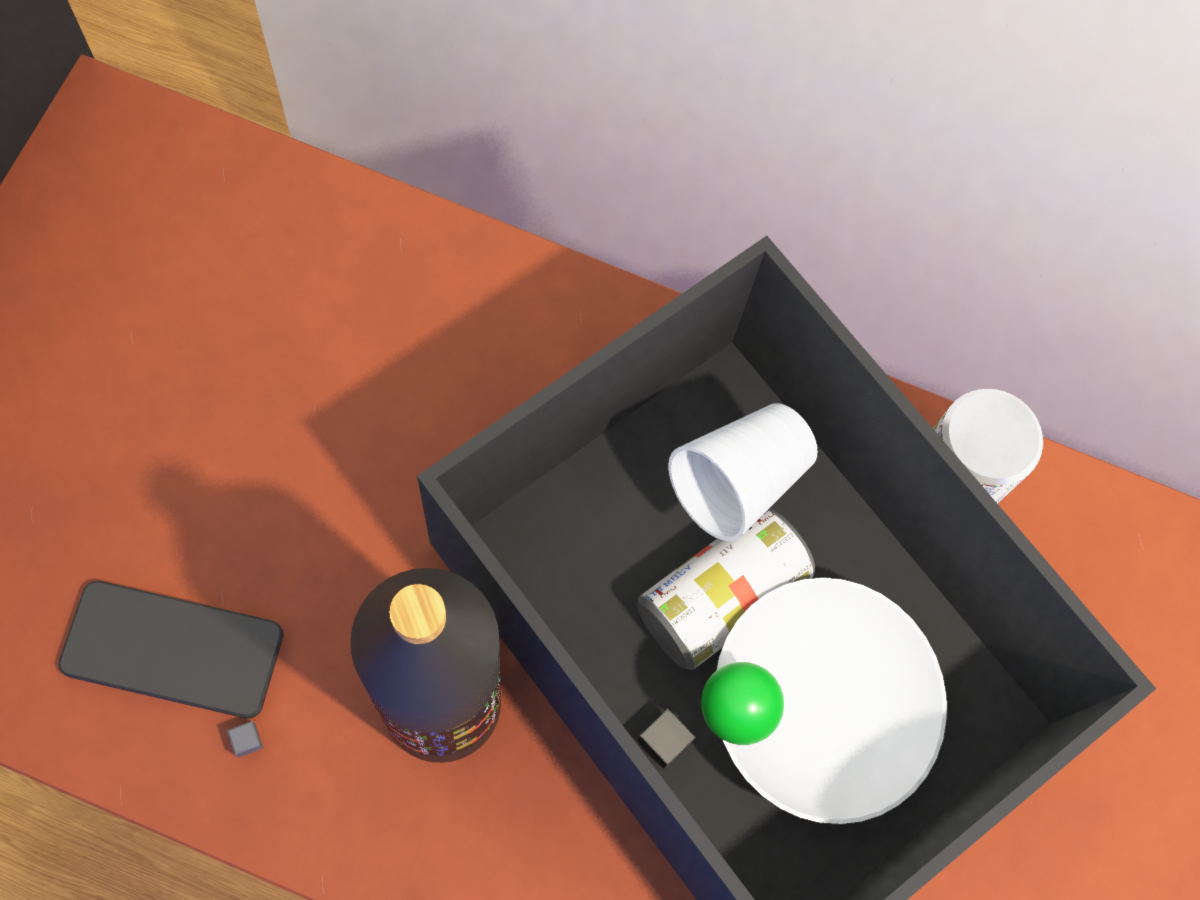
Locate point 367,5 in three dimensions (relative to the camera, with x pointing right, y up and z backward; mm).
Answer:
(-237, 453, -1548)

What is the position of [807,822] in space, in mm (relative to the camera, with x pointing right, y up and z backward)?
(151, -271, -1107)

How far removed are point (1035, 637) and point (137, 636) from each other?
25.54 inches

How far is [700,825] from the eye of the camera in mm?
1102

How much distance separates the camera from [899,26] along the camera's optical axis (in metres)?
1.25

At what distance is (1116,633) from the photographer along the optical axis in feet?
3.83

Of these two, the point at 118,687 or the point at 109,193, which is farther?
the point at 109,193

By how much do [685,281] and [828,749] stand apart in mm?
830

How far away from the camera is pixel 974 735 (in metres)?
1.14

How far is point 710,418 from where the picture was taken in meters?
1.20

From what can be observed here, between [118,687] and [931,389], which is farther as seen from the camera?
[931,389]

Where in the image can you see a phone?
(171, 649)

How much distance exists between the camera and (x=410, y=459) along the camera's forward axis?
3.876ft

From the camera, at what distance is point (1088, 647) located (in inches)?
39.75

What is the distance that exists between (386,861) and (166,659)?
219 mm

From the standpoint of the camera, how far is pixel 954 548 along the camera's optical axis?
1.10 meters

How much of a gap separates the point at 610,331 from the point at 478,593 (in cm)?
37.3

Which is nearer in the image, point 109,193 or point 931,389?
point 109,193

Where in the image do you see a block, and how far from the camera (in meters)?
[245,739], 1.088 meters
